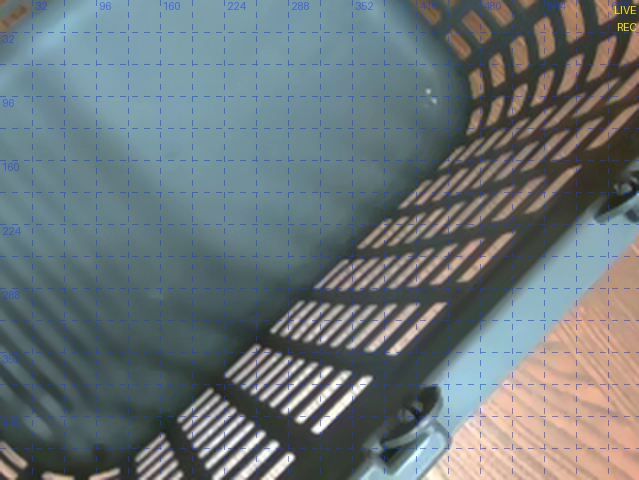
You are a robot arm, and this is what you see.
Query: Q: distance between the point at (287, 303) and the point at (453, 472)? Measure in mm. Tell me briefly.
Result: I'd say 165 mm.
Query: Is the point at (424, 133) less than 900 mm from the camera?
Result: Yes.
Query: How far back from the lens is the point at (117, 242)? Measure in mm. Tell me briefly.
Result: Its depth is about 441 mm.
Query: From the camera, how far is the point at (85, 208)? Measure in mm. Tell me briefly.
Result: It's roughly 438 mm from the lens.
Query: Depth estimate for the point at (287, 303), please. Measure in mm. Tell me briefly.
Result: Approximately 458 mm.
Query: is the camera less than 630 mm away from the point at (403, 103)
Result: Yes.
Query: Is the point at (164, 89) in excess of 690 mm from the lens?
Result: No.
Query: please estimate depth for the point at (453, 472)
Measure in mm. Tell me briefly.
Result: 496 mm or so.
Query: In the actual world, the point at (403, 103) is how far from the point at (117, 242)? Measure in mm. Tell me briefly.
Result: ~206 mm
